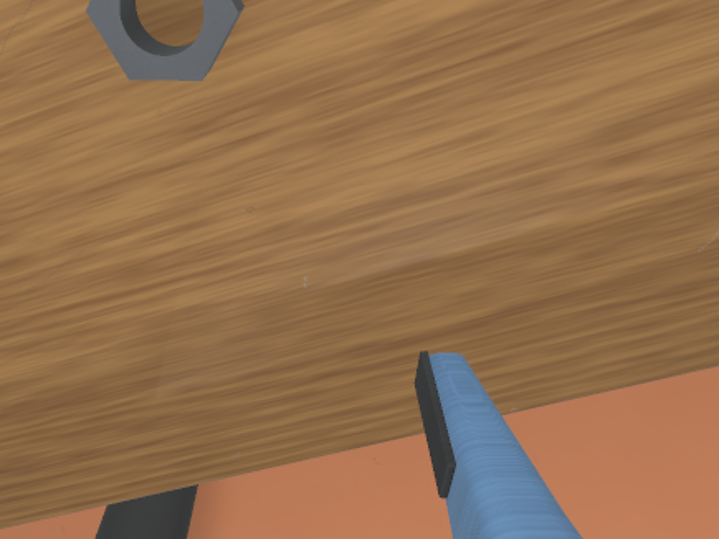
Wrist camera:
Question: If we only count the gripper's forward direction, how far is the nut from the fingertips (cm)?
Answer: 11.9 centimeters

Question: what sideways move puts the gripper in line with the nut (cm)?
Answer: Left 2.8 centimeters

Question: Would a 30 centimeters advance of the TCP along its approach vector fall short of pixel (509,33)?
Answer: No

